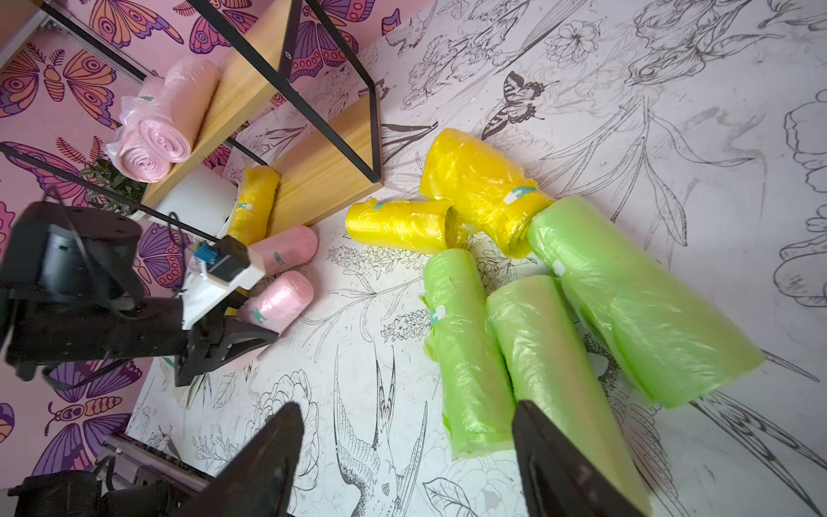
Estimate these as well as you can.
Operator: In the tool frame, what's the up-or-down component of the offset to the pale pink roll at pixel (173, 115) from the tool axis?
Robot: 0.07 m up
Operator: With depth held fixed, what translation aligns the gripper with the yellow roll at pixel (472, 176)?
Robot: 0.06 m right, 0.03 m up
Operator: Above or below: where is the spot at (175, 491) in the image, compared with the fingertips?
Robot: below
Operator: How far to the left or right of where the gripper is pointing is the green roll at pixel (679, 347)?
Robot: 0.15 m right
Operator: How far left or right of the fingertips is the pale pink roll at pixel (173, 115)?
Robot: 0.25 m left
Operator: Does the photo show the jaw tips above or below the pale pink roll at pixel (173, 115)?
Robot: below
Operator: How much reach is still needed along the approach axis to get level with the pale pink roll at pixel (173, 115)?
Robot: 0.28 m
